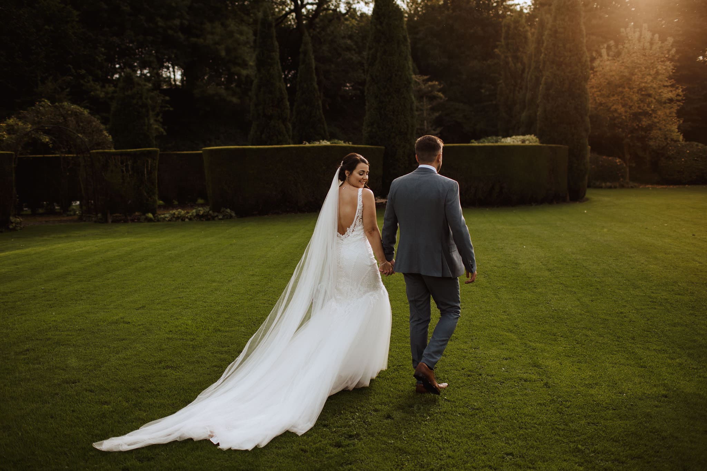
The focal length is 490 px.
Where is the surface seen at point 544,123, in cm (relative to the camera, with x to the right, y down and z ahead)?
(702, -412, 1817)

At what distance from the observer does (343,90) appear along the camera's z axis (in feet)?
113

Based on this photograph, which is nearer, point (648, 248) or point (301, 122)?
point (648, 248)

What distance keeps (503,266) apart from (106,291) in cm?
584

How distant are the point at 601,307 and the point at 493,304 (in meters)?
1.20

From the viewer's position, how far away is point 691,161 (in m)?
22.7

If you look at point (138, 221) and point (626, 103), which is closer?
point (138, 221)

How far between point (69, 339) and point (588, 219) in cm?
1173

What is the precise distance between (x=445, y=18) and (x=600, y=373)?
3863 cm

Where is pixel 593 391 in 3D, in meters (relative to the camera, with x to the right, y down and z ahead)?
(1.79, 1.17, 3.70)

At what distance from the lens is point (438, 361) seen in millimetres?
4375

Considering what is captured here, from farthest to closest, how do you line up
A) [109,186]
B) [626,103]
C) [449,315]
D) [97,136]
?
[626,103] > [97,136] > [109,186] > [449,315]

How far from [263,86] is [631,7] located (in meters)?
26.6

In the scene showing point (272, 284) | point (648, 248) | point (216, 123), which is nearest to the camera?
point (272, 284)

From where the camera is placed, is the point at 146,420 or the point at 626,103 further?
the point at 626,103

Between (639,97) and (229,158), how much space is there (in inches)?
740

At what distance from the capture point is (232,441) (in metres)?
3.08

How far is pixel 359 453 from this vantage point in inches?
118

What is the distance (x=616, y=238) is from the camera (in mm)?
9648

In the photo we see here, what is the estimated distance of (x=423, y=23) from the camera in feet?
128

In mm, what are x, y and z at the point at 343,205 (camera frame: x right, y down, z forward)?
(-87, -257, 4238)

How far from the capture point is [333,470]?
111 inches

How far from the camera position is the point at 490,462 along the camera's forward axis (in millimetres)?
2875
